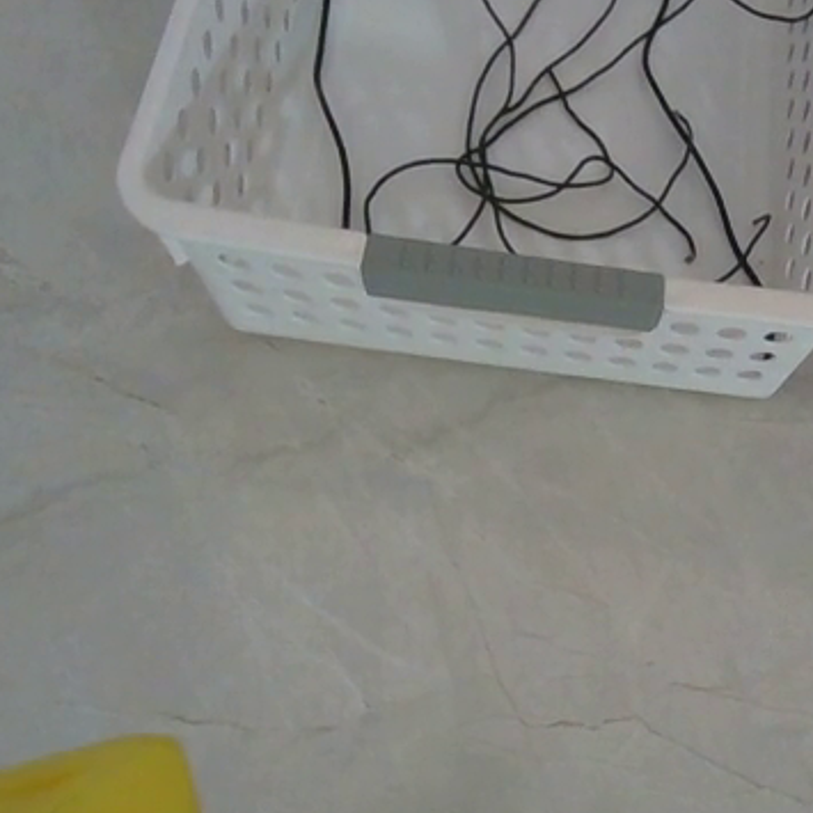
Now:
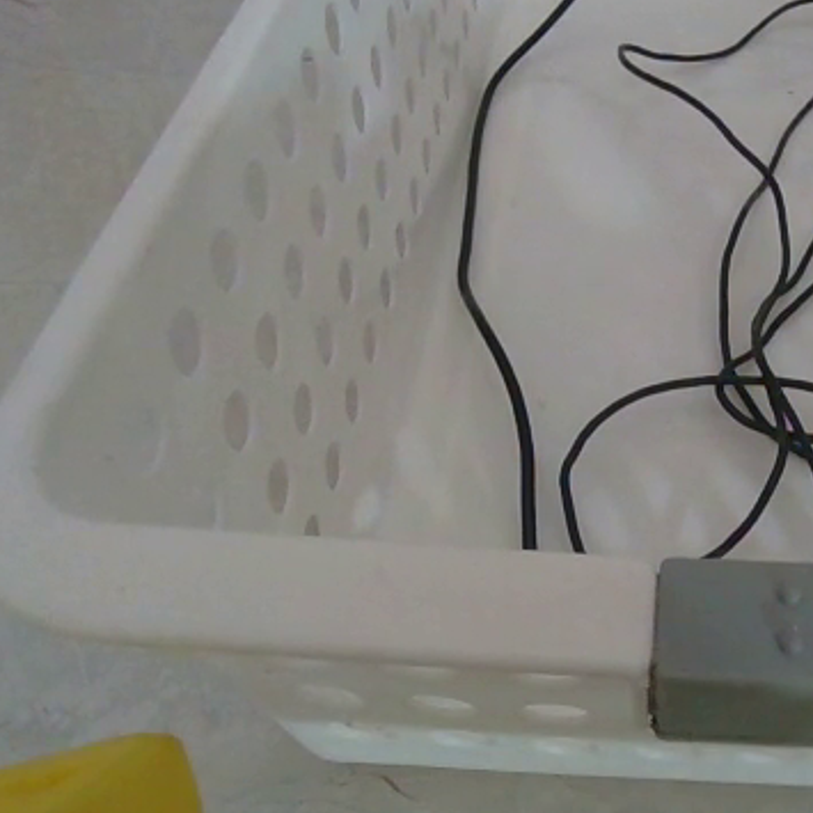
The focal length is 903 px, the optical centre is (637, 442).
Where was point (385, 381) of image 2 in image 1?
[268, 139]
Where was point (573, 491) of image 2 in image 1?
[370, 213]
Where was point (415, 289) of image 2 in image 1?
[286, 81]
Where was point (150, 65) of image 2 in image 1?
out of view
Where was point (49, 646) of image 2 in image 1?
[82, 266]
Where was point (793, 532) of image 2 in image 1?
[485, 247]
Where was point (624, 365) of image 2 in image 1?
[409, 144]
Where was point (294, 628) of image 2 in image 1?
[246, 242]
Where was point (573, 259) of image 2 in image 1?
[387, 71]
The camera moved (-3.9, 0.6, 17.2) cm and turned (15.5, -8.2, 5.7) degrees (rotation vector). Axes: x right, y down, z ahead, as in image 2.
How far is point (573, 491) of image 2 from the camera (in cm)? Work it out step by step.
Same point in image 1: (370, 213)
Lens distortion: small
Corrected for the turn = (370, 213) rotated by (-15.5, 8.2, -5.7) degrees = (503, 485)
Shift in x = 503 - 573 = -70 px
Pixels from centre = 503 - 637 = -134 px
Depth = (focal length × move right - pixels from centre × move ahead) / shift = (903 × (-3.9) - (-134) × 17.2) / (-70) = (-3521.7 - (-2304.8)) / (-70) = -1216.9 / (-70) = 17.4 cm
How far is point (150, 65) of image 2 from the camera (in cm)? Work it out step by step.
Same point in image 1: out of view, so can't triangulate
Depth ≈ 27.8 cm
